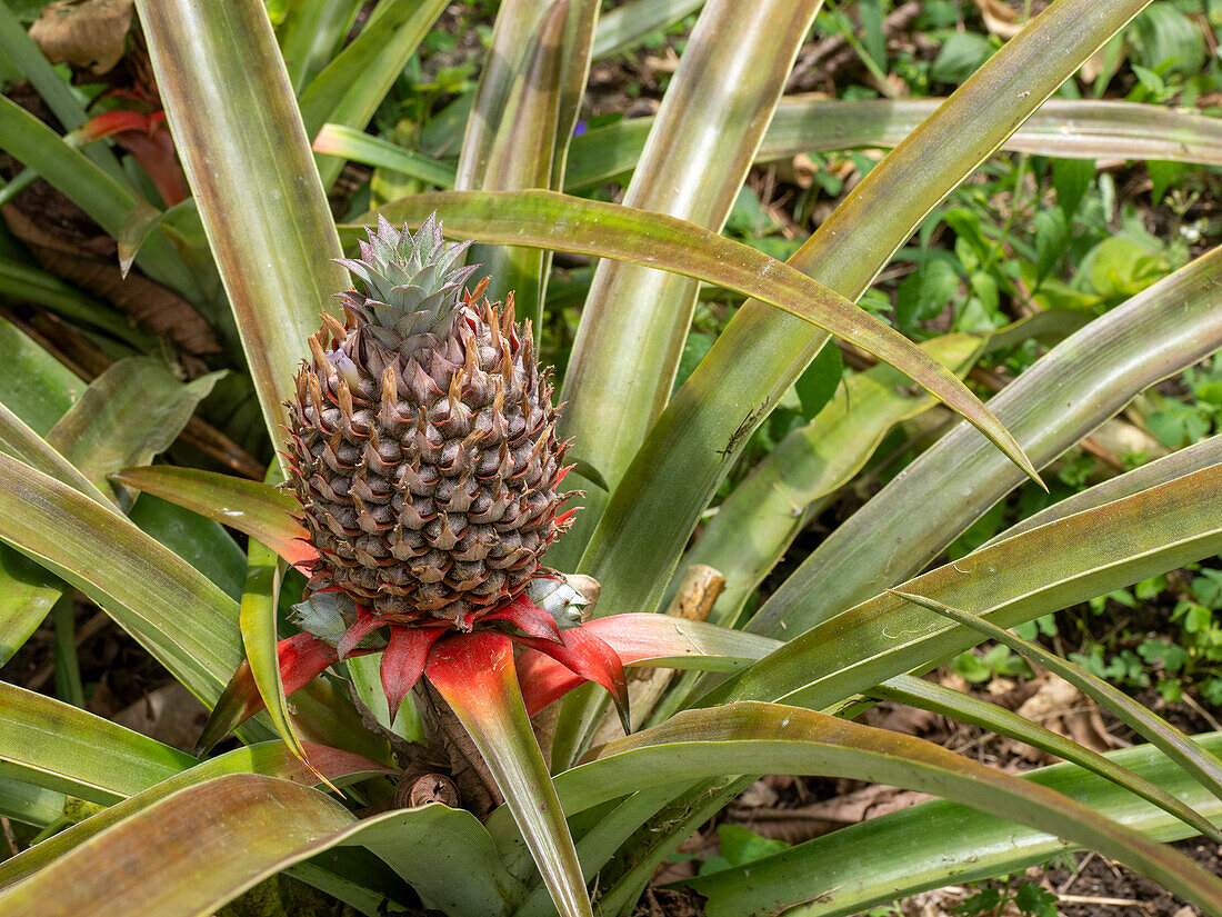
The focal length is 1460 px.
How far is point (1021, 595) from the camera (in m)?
0.595
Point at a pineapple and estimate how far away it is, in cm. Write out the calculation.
Location: (424, 440)
Endpoints: (406, 231), (439, 624)
Size in pixels = sqrt((439 - 406)^2 + (624 - 231)^2) = 394 px
Physical size: about 15.8 cm
Distance from the camera = focal length * physical size / size in pixels = 1460 * 15.8 / 394 = 58.5 cm
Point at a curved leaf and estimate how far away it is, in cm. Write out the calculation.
Location: (698, 265)
Endpoints: (400, 200), (1035, 475)
Size in pixels = sqrt((1035 - 400)^2 + (475 - 200)^2) = 692 px
Physical size: about 31.5 cm
Distance from the camera = focal length * physical size / size in pixels = 1460 * 31.5 / 692 = 66.5 cm
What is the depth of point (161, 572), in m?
0.663
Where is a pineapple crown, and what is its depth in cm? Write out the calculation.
Location: (410, 279)
Endpoints: (337, 259), (461, 293)
Size in pixels = sqrt((461 - 337)^2 + (293 - 259)^2) = 129 px
Physical size: about 5.1 cm
Distance from the camera = focal length * physical size / size in pixels = 1460 * 5.1 / 129 = 57.7 cm
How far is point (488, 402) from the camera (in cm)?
58.8
